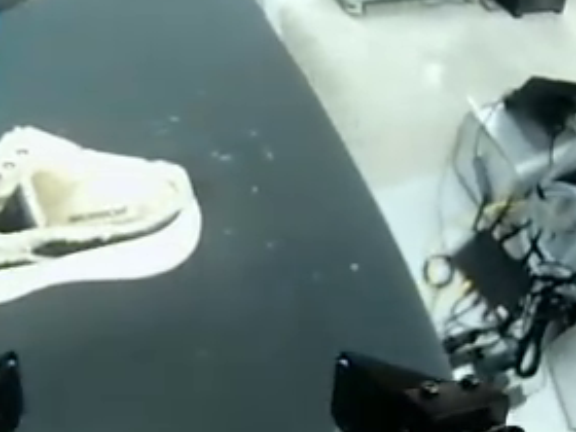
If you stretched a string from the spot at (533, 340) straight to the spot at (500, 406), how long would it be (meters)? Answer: My estimate is 1.002 metres.
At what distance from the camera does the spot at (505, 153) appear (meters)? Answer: Maybe 0.920 metres.
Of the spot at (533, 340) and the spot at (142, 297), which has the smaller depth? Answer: Should be the spot at (142, 297).
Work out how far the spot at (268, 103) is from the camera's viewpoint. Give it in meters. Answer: 0.409 metres.
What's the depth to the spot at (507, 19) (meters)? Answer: 1.775 metres.
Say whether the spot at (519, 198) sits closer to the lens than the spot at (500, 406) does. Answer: no
